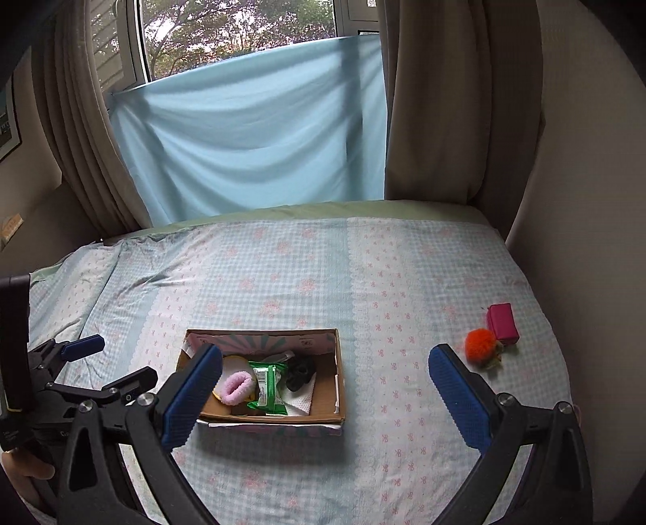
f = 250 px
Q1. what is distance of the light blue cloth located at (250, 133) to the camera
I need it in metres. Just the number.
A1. 0.875

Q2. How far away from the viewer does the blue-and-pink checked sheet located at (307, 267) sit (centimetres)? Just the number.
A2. 67.9

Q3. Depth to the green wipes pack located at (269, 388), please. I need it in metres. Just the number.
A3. 0.417

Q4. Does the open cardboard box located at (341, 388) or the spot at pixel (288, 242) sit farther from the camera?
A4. spot at pixel (288, 242)

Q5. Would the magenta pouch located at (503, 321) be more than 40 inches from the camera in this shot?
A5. No

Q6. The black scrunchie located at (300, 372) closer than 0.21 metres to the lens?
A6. No

